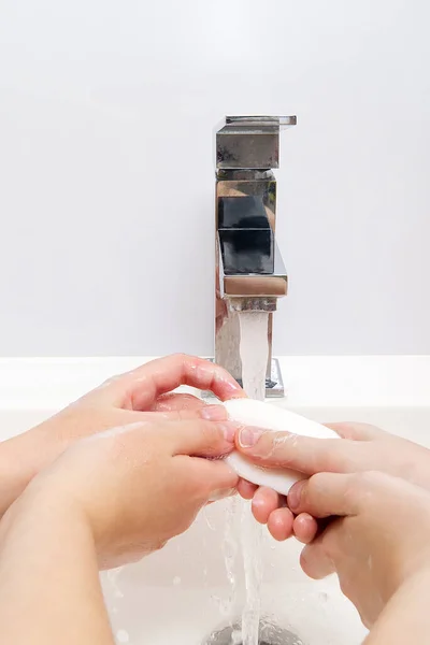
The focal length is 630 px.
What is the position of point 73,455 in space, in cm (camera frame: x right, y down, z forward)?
(-9, 8, 39)

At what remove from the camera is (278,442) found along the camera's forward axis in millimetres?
473

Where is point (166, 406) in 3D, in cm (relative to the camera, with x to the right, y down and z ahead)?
(-4, 8, 57)

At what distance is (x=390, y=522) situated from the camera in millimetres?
374

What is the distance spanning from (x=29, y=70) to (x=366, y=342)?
445mm

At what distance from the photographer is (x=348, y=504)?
43 cm

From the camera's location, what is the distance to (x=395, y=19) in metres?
0.60

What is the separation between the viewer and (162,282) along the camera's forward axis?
67 cm

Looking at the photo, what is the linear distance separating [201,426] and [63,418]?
0.11m

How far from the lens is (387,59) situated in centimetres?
61

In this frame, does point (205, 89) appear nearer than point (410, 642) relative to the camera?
No

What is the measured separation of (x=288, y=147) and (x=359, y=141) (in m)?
0.07

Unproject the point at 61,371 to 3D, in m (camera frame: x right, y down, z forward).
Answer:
(-0.16, 0.05, 0.68)

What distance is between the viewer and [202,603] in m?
0.58

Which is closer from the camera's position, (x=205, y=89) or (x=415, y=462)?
(x=415, y=462)

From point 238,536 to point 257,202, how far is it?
1.01ft

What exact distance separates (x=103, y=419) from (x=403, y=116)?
1.36 ft

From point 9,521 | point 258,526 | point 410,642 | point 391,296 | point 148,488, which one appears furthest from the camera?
point 391,296

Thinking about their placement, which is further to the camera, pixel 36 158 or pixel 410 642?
pixel 36 158

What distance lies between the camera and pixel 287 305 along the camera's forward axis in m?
0.68

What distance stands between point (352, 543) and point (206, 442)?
12 cm

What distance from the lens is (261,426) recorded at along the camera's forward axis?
1.62ft

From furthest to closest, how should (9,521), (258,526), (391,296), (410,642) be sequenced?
1. (391,296)
2. (258,526)
3. (9,521)
4. (410,642)
